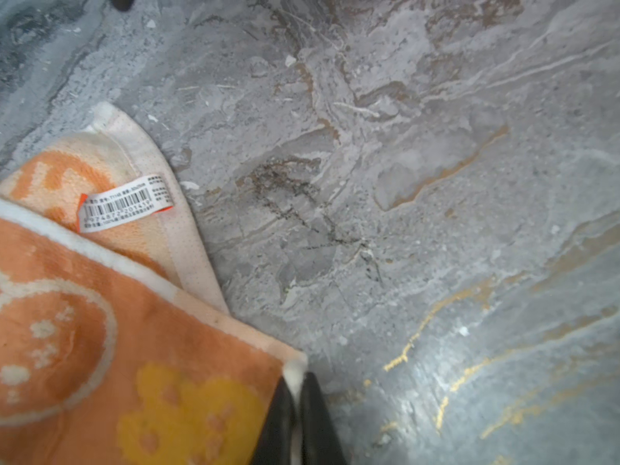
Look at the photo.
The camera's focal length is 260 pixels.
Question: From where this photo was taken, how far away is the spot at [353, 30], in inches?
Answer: 5.5 in

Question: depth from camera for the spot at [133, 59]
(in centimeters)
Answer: 14.2 cm

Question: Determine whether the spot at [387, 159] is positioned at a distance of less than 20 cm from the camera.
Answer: yes

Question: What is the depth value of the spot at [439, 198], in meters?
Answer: 0.117 m

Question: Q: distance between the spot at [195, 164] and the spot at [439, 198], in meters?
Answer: 0.114 m

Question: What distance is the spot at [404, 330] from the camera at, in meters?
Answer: 0.105 m

